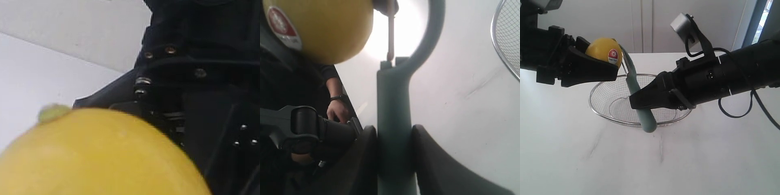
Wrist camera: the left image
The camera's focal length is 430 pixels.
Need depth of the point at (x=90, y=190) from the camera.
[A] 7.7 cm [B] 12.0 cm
[A]
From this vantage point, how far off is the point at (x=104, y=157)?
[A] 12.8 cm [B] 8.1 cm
[B]
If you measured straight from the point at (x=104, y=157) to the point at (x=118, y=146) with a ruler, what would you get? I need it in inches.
0.2 in
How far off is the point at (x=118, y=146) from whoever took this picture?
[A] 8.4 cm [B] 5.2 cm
[A]
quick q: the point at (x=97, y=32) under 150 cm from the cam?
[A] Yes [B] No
[A]
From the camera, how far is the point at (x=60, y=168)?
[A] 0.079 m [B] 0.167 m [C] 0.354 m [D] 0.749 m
[A]
